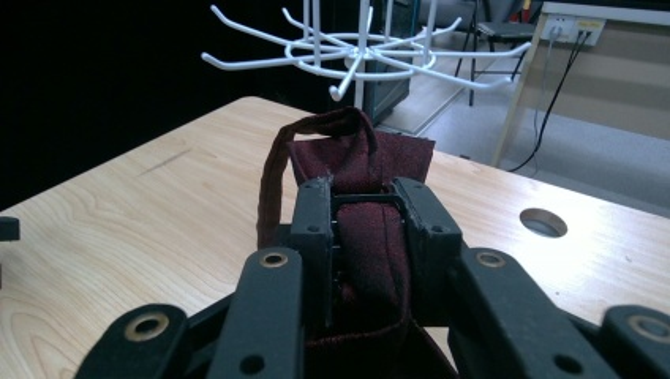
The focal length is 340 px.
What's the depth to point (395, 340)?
Around 0.078 meters.

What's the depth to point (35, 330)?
Around 0.290 meters.

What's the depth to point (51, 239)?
Around 0.374 meters.

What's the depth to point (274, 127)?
Around 0.573 meters.

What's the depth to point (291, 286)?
Around 0.063 meters.

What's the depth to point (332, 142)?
Around 0.140 meters.

